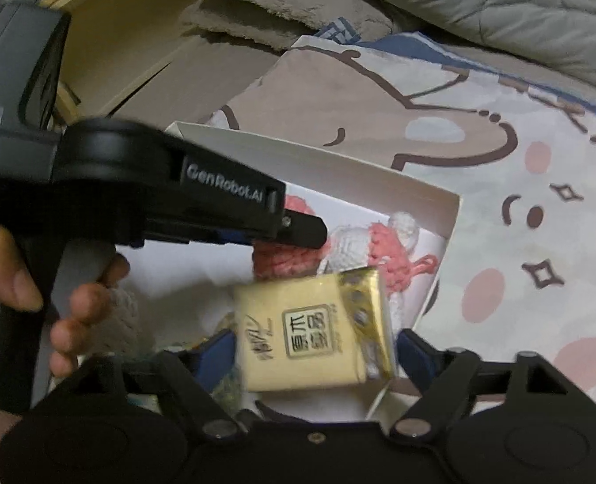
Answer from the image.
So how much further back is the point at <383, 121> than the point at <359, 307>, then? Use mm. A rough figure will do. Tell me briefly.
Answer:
That's about 230 mm.
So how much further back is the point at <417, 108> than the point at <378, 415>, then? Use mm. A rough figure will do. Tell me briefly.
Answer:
That's about 167 mm.
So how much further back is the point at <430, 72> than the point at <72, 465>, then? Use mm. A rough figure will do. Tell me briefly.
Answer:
That's about 325 mm.
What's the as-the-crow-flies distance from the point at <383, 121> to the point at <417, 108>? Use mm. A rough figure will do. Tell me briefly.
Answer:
Just about 46 mm.
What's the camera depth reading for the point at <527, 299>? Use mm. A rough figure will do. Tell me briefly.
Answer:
About 190 mm.
